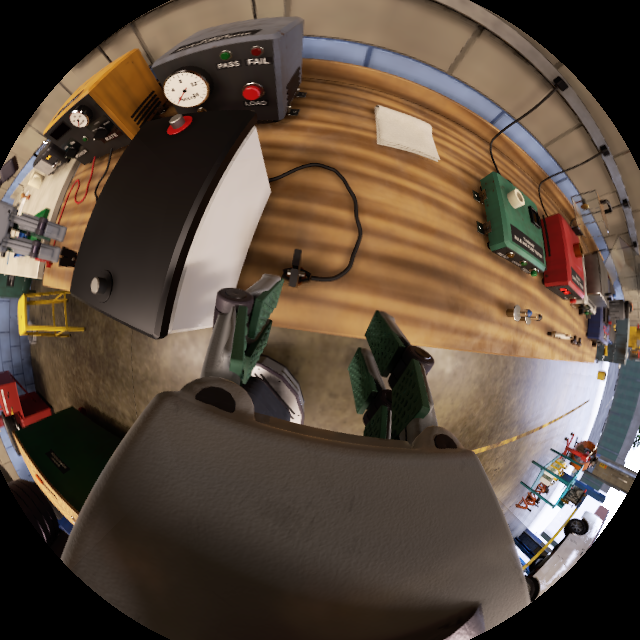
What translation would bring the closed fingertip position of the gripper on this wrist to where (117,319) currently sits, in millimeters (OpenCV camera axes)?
(-183, -12, 3)

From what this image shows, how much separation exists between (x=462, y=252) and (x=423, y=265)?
110 mm

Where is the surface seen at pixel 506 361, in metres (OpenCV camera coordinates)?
(1.659, 0.369, 1.356)

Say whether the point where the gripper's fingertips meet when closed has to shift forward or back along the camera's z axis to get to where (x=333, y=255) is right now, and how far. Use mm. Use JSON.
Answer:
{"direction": "forward", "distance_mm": 196}

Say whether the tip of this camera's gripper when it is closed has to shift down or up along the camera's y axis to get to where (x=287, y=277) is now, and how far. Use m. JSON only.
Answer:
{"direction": "up", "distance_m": 0.073}

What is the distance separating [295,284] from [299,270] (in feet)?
0.120

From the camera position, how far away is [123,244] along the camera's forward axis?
128 millimetres

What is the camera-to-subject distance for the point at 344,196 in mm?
323

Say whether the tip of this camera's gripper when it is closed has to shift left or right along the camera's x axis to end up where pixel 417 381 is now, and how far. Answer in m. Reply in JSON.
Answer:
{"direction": "right", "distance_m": 0.037}

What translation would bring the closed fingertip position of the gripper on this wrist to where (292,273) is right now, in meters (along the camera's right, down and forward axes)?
(-0.032, -0.067, 0.122)

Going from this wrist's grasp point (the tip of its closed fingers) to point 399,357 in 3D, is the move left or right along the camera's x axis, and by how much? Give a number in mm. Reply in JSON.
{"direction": "right", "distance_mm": 42}

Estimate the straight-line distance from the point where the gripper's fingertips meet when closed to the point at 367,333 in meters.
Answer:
0.034

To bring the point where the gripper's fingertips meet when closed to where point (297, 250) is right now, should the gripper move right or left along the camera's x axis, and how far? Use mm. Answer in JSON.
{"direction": "left", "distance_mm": 27}

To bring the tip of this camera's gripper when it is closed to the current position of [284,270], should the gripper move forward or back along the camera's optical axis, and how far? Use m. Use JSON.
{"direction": "forward", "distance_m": 0.171}

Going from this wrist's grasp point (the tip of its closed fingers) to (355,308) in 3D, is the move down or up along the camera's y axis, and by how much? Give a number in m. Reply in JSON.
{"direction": "up", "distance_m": 0.029}

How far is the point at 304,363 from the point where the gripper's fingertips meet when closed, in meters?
1.110

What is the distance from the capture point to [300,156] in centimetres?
31.4

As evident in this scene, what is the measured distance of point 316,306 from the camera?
1.066 feet

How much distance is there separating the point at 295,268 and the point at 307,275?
4.5 cm

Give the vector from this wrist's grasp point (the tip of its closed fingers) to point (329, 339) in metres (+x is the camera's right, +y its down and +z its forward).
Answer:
(0.055, 0.100, 1.088)
